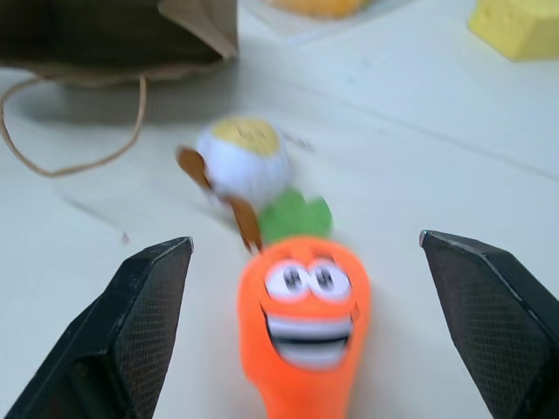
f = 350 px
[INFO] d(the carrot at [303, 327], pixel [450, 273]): 2.6 in.
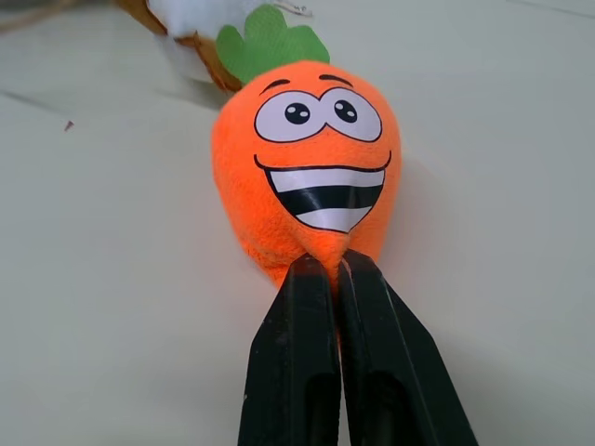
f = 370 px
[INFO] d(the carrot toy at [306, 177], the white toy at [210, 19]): 4.0 in.
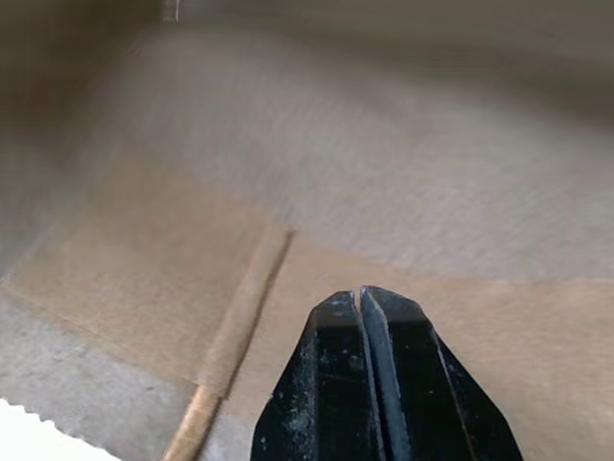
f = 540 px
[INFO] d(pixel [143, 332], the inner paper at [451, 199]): 3.3 in.
